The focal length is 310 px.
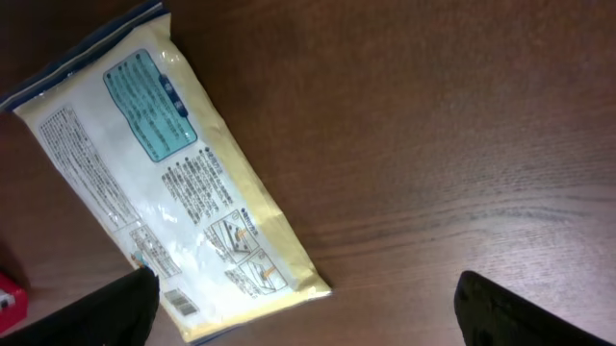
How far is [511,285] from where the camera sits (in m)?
0.22

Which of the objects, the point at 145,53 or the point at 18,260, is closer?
the point at 145,53

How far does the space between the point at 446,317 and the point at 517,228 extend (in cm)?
8.3

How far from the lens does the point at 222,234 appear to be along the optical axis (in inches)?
8.21

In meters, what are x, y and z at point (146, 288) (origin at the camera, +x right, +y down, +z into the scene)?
(-0.046, 0.034, 0.089)

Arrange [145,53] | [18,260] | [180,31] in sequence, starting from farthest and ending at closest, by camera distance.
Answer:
[18,260]
[180,31]
[145,53]

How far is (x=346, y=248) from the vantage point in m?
0.23

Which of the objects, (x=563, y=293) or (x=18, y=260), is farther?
(x=18, y=260)

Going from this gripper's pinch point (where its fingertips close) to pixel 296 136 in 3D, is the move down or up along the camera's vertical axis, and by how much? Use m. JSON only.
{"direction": "up", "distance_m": 0.059}

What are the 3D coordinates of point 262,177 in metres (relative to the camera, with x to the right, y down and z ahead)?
(-0.031, 0.004, 0.223)

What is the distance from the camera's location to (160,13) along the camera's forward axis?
20.4 centimetres

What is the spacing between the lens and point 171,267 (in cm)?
21.4

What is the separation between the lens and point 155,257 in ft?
0.69

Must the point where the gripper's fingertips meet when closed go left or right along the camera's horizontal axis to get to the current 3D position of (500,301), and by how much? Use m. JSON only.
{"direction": "right", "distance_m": 0.047}

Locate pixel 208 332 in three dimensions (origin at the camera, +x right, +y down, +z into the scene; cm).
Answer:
(-7.6, 12.5, 24.3)

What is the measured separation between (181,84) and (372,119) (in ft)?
0.40

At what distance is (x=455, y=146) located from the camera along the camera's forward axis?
7.91 inches

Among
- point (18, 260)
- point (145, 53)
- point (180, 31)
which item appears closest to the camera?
point (145, 53)

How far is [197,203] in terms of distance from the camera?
203 mm

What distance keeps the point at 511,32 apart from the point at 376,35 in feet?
0.26

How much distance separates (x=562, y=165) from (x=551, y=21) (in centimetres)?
8.7

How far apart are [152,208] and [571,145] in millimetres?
267

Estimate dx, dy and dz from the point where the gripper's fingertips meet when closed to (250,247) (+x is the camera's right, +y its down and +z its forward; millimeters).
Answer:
(-37, 17, 118)

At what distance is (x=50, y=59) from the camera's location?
225mm

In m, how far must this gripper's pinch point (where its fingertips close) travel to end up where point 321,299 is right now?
0.16

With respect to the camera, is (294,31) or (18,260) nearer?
(294,31)

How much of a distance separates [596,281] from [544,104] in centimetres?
12.7
